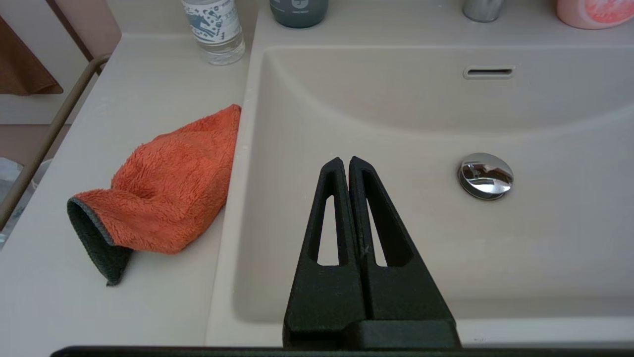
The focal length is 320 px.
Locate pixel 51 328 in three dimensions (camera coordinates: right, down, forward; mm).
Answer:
(-255, 139, 302)

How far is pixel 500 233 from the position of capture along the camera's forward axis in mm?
373

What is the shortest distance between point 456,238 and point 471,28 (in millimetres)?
306

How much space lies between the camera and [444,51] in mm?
444

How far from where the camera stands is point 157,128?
1.491 feet

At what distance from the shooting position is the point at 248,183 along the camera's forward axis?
0.301 meters

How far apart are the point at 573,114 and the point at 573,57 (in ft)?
0.274

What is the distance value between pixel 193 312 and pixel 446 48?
44.8 centimetres

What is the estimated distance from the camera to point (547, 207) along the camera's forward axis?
1.288 feet

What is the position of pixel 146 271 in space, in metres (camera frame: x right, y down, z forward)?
(-0.182, 0.093, 0.337)

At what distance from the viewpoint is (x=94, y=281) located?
1.086 feet

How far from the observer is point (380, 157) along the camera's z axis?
0.440 metres

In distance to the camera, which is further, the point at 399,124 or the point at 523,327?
the point at 399,124

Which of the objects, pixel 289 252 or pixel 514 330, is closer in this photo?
pixel 514 330

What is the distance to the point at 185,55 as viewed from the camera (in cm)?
54.4

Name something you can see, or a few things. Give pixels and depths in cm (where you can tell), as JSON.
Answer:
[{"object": "sink basin", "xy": [396, 114], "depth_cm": 48.3}, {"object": "orange-red towel", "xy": [168, 184]}, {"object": "beige counter", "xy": [139, 89], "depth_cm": 49.9}, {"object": "chrome drain plug", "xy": [485, 175], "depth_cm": 41.1}]

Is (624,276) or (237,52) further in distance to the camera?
(237,52)
